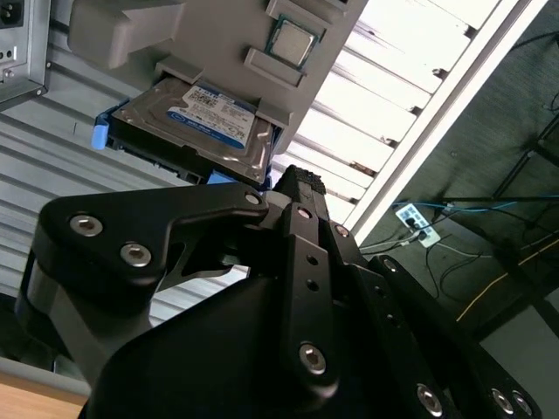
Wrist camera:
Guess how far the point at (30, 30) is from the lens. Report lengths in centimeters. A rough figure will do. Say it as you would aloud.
thirty-one centimetres
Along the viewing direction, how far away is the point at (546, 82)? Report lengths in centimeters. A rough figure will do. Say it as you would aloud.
one hundred ten centimetres
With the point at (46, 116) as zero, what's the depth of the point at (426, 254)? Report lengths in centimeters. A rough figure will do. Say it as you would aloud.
one hundred twelve centimetres
